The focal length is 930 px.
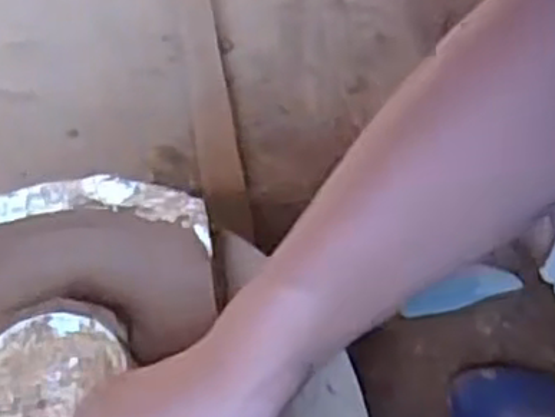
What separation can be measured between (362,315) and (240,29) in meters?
0.866

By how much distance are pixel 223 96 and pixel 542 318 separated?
1.510 feet

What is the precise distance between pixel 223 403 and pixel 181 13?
36.26 inches

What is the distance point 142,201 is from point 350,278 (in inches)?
8.78

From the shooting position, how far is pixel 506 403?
0.825 meters

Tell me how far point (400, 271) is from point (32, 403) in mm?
232

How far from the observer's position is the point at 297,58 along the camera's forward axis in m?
1.217

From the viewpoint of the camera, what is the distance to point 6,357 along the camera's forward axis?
1.775 ft

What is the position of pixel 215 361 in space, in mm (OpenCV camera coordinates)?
(-29, 71, 426)

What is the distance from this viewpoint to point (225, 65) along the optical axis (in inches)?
47.23

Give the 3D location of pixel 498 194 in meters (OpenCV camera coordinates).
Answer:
(0.096, -0.006, 0.426)

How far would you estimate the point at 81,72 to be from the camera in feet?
3.951

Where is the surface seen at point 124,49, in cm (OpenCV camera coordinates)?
(-20.4, -21.1, 122.6)

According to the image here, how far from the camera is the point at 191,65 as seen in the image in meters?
1.197

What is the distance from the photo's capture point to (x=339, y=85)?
3.874 feet

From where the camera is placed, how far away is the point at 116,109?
116.3cm

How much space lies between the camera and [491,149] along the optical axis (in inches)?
16.48

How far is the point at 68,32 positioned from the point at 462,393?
2.363 feet
